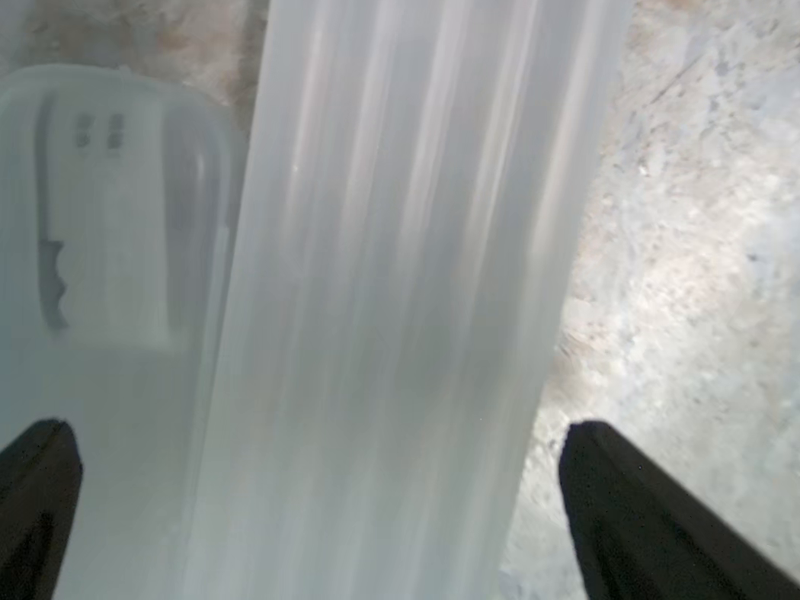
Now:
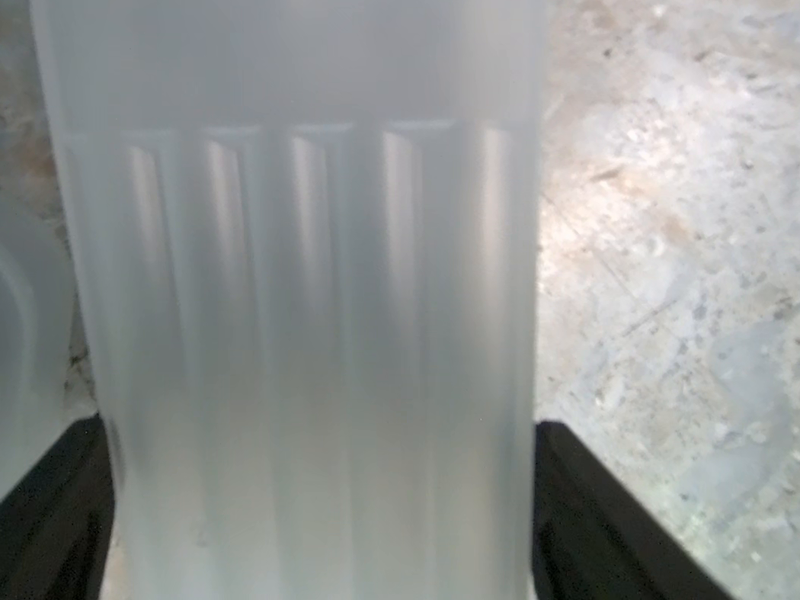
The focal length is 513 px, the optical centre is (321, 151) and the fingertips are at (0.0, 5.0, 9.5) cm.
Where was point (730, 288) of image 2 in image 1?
[746, 40]
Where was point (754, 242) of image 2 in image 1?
out of view
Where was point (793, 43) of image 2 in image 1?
out of view
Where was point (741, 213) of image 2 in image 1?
out of view
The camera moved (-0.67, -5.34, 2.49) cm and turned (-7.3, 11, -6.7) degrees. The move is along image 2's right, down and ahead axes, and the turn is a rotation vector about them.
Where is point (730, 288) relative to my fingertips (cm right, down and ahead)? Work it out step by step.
In image 1: (746, 40)
Lens distortion: small
Corrected for the turn = (746, 40) rotated by (7.3, -11, 6.7) degrees = (622, 29)
Parallax in y = 29 − 288 = -259 px
Pixels from centre = 29 − 151 = -122 px
Depth = (focal length × move down − pixels from centre × move ahead) / parallax = (513 × (-5.34) − (-122) × 2.49) / (-259) = (-2739.42 − (-303.78)) / (-259) = -2435.64 / (-259) = 9.4 cm
Right of the camera = (x − centre x) × depth / focal length = (730 − 321) × 9.4 / 513 = 7.5 cm
Down from the camera = (y − centre y) × depth / focal length = (288 − 151) × 9.4 / 513 = 2.5 cm
From the fingertips = (right, down, depth) − fingertips = (7.5, 2.5, 9.4) − (0.0, 5.0, 9.5) = (7.5, -2.5, -0.1) cm
If I closed now, would that point be between the fingertips? no
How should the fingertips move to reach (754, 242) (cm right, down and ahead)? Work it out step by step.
In image 1: out of view, so can't triangulate
Estimated depth ≈ 9.9 cm
Right of the camera ≈ 8.4 cm
Down from the camera ≈ 1.6 cm
From the fingertips = (right, down, depth) − fingertips = (8.4, 1.6, 9.9) − (0.0, 5.0, 9.5) = (8.4, -3.4, 0.4) cm
If I closed now, would that point be between the fingertips? no
